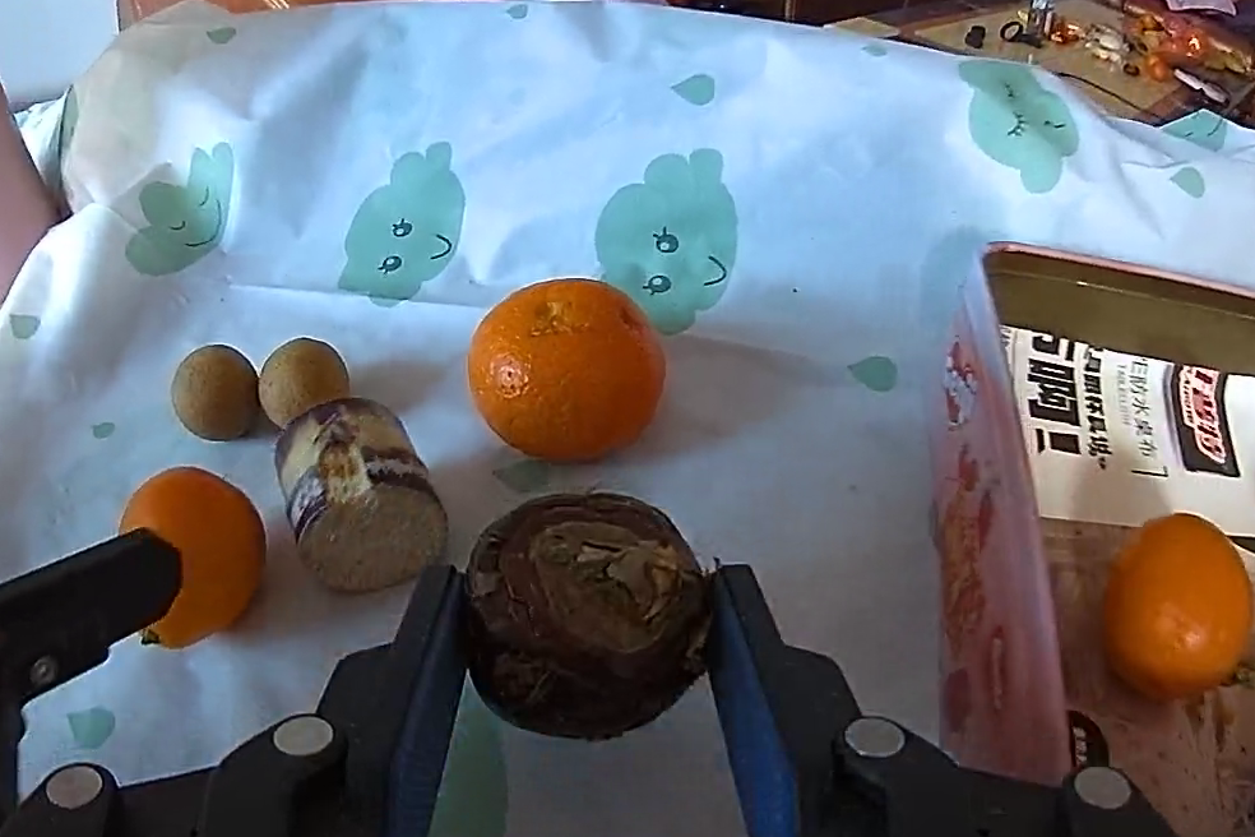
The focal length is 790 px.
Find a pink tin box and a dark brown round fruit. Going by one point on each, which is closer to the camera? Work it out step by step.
Pink tin box: pixel (968, 528), depth ≈ 14.5 cm
Dark brown round fruit: pixel (586, 618), depth ≈ 10.4 cm
Compare the depths: 10.4 < 14.5
Closer to the camera: dark brown round fruit
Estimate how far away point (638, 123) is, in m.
0.247
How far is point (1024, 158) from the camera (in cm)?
20.9
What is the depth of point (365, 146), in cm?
27.5
